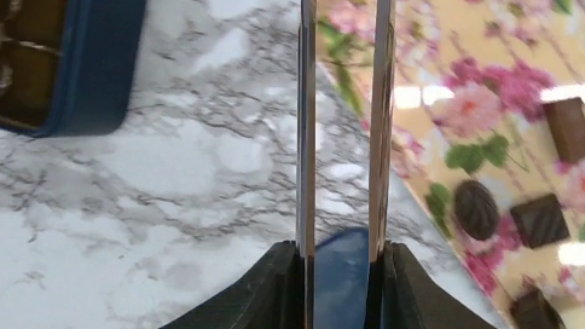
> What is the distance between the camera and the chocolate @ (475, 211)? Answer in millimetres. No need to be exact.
269
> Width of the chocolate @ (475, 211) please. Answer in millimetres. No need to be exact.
24
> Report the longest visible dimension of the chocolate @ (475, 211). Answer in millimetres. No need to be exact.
35
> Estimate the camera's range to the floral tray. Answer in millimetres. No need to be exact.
267
